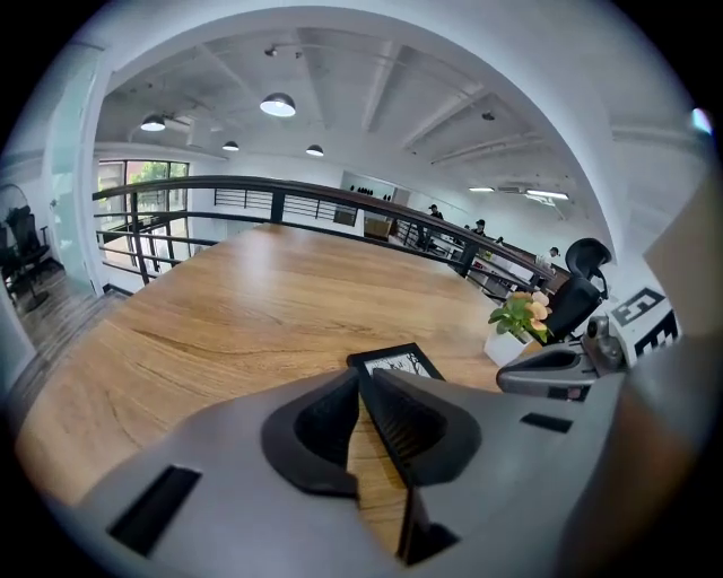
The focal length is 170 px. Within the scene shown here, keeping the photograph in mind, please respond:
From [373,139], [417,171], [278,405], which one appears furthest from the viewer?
[417,171]

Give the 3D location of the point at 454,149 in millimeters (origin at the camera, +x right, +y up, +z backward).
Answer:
(2476, 3673, -3472)

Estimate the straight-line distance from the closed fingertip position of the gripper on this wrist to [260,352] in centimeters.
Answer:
14.7

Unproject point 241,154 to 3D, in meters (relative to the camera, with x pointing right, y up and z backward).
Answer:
(-3.695, 4.077, -3.754)

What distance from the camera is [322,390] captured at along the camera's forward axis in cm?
7.8

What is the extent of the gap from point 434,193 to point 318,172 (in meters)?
3.907

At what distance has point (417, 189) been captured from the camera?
508.6 centimetres

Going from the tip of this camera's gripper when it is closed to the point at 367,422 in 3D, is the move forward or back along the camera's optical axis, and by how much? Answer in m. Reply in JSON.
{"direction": "forward", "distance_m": 0.029}

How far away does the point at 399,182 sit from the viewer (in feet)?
16.289

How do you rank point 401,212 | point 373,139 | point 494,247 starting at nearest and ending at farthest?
point 401,212 < point 494,247 < point 373,139

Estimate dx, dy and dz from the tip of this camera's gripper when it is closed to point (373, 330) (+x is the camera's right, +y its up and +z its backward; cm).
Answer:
(1.1, -1.7, -16.1)

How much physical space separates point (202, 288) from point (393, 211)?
0.870m

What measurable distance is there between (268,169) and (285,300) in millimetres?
6095

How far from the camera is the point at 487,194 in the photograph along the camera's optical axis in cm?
477.8

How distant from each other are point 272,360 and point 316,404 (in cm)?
13.8

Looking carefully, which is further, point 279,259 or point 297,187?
point 297,187

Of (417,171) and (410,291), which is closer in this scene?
(410,291)

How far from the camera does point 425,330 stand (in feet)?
1.003

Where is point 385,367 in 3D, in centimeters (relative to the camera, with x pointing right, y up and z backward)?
(3.0, -10.2, -20.1)

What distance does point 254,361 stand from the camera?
0.165 m

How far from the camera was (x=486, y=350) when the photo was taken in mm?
278

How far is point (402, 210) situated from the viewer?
871mm

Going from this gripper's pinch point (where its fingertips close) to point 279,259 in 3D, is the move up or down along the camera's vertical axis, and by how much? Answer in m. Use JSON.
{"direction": "up", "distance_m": 0.125}

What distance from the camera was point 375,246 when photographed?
0.805 metres

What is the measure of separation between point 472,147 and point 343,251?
15.895 ft

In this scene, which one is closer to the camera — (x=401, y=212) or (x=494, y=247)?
(x=401, y=212)

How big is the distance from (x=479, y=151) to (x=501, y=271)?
331.8cm
